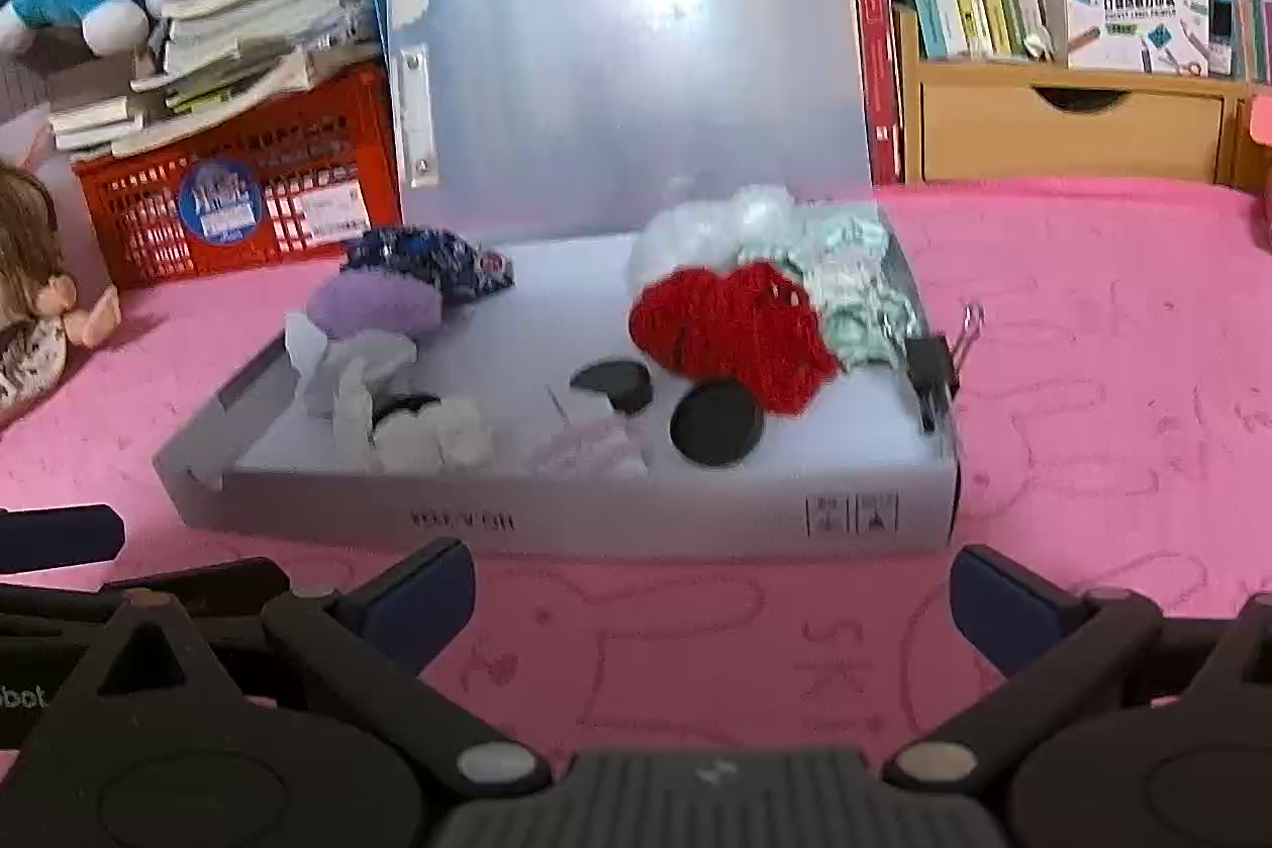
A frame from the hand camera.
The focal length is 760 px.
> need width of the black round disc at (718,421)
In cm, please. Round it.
That'd be about 3 centimetres.
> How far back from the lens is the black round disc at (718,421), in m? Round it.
0.26 metres from the camera.
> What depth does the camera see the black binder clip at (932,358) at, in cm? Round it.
It's roughly 25 centimetres from the lens.
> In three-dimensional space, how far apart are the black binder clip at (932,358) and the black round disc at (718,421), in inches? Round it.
About 3 inches.
